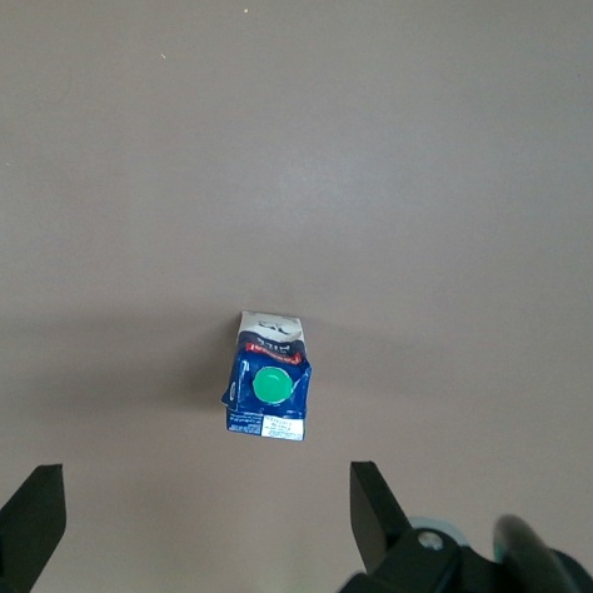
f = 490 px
how far is the dark blue green-capped milk carton at <270, 373> in front of gripper along the direction its pointing
[cm] No need to be exact.
~27 cm
In the left-right direction, how far is the dark blue green-capped milk carton at <270, 373> from the fingers? [cm] No need to be exact.
Right 4 cm
